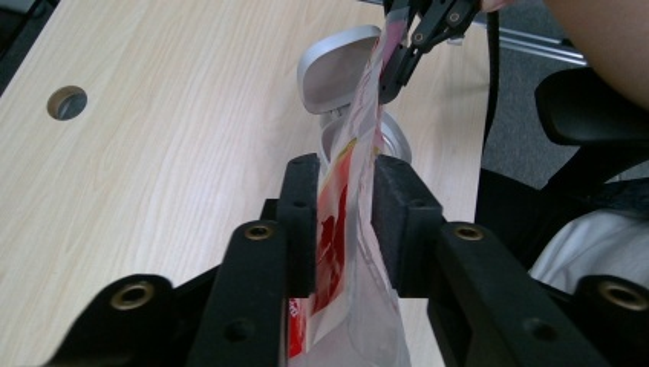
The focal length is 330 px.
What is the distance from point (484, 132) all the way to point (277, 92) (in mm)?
261

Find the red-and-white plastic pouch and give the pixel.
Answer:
(348, 230)

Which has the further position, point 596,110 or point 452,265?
point 596,110

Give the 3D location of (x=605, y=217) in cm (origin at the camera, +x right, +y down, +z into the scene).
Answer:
(33.8, 4.1, 39.7)

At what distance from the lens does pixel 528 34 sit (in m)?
1.213

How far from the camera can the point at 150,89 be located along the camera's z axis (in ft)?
1.380

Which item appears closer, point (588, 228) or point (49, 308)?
point (49, 308)

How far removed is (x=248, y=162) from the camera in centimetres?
39.1

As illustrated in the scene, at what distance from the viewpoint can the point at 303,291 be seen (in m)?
0.090

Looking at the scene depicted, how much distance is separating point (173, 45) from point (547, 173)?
1.113 m

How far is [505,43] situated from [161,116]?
124.4 cm

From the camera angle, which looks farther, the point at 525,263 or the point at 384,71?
the point at 525,263

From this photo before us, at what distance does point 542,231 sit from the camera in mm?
433

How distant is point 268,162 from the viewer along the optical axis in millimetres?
392

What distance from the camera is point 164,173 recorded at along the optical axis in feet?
1.268

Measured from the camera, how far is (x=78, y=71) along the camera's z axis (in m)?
0.428

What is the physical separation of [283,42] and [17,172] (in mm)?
357

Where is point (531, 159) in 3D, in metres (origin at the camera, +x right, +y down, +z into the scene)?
(0.673, -0.078, 1.071)
